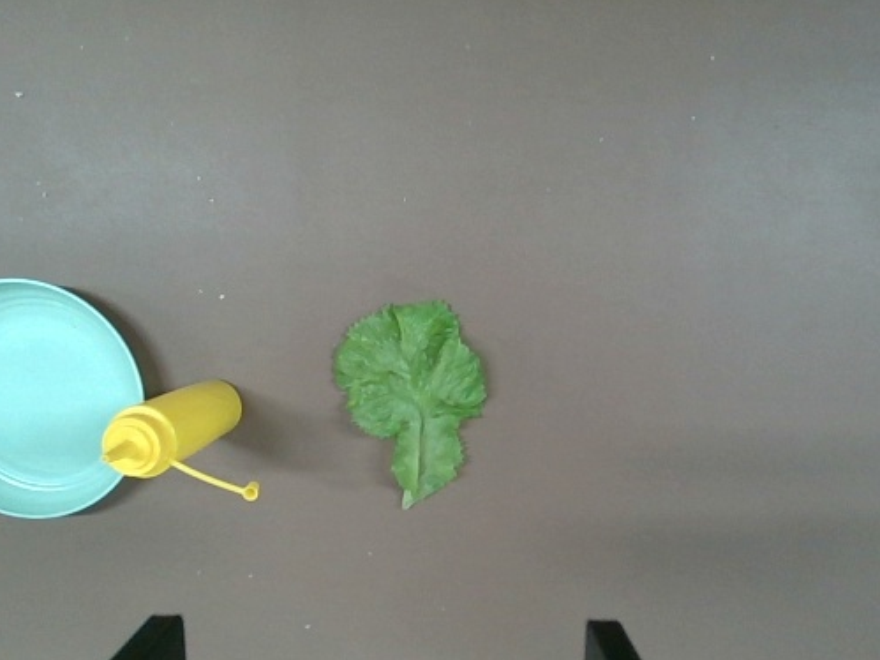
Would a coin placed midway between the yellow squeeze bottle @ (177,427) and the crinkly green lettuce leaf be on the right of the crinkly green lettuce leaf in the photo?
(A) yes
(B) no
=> B
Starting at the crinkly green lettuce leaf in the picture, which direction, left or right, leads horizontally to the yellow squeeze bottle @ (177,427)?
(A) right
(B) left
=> B
